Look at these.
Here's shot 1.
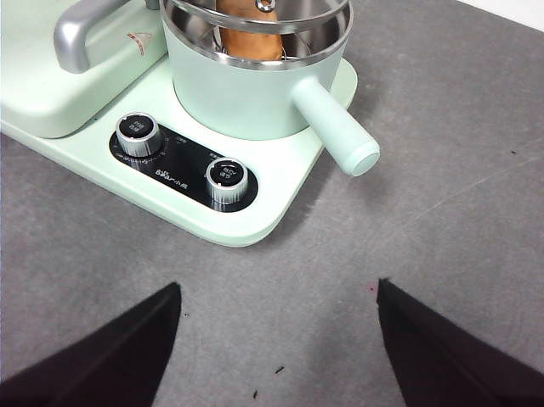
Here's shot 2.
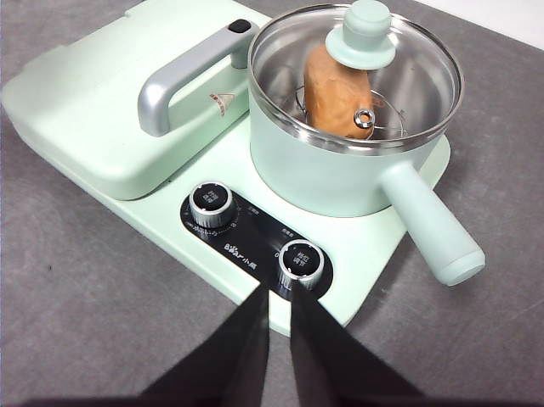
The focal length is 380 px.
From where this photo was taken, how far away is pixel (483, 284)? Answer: 35.0 centimeters
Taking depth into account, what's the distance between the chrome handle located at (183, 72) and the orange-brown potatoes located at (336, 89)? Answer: 12.0 centimeters
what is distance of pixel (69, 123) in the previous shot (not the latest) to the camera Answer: 31.8 centimeters
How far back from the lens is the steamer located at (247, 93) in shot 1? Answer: 30.1 centimeters
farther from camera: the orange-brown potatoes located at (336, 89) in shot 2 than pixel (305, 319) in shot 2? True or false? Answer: true
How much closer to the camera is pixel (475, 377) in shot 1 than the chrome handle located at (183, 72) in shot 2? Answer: 23.1 centimeters
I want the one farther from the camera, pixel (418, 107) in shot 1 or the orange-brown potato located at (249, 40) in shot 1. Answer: pixel (418, 107) in shot 1
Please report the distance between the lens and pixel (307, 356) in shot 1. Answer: 30.6 centimeters
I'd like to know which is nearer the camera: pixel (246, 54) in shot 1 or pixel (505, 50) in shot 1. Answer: pixel (246, 54) in shot 1
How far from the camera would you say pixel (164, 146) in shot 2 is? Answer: 30.8 centimeters
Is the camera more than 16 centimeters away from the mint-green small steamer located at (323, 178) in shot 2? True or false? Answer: true
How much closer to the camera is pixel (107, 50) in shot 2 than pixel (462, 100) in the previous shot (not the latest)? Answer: 12.3 centimeters
